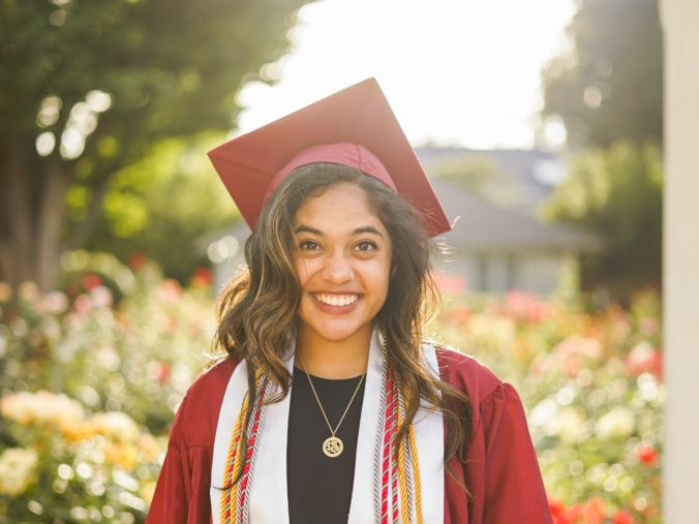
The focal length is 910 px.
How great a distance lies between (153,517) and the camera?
1.97 meters

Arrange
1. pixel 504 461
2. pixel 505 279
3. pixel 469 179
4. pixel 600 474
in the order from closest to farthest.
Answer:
pixel 504 461 < pixel 600 474 < pixel 505 279 < pixel 469 179

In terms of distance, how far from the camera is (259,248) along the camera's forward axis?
2011mm

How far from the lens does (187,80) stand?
447 inches

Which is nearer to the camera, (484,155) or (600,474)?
(600,474)

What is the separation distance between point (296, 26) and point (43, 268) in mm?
4971

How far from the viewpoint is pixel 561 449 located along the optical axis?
5077 mm

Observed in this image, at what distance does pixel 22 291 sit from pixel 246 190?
300 inches

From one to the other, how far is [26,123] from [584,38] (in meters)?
15.0

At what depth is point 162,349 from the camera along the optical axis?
25.0ft

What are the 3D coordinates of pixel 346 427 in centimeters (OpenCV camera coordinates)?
(-1, 36, 199)

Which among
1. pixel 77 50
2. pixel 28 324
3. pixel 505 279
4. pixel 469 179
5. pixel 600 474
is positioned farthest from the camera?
pixel 469 179

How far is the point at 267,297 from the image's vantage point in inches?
78.9

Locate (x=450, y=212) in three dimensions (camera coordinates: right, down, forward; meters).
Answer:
(2.76, -1.36, 24.82)

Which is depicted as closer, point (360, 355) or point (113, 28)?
point (360, 355)

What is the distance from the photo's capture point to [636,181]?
73.0ft

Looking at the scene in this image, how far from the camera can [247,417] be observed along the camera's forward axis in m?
1.95

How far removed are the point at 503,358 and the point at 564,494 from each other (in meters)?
3.21

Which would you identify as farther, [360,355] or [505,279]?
[505,279]

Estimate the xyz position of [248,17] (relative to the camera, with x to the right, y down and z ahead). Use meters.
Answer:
(-1.19, -2.90, 10.75)

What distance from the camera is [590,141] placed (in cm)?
2392

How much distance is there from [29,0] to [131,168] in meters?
8.03

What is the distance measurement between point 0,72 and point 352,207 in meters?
8.78
